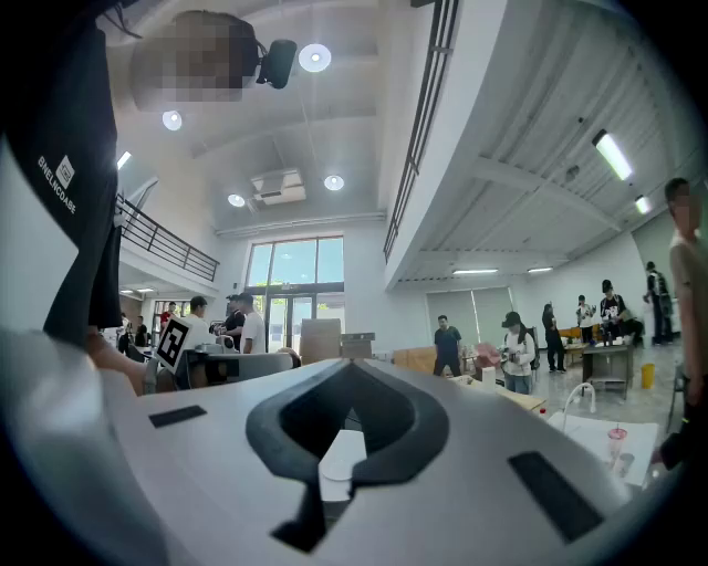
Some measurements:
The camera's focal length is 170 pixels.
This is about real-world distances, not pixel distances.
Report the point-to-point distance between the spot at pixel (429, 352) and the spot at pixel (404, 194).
approx. 12.5 ft

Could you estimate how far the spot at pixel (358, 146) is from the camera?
approx. 11.4 ft

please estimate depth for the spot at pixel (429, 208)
approx. 5.0 ft

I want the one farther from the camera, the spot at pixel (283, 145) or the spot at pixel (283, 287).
the spot at pixel (283, 287)

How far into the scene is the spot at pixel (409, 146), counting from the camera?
approx. 6.6 ft

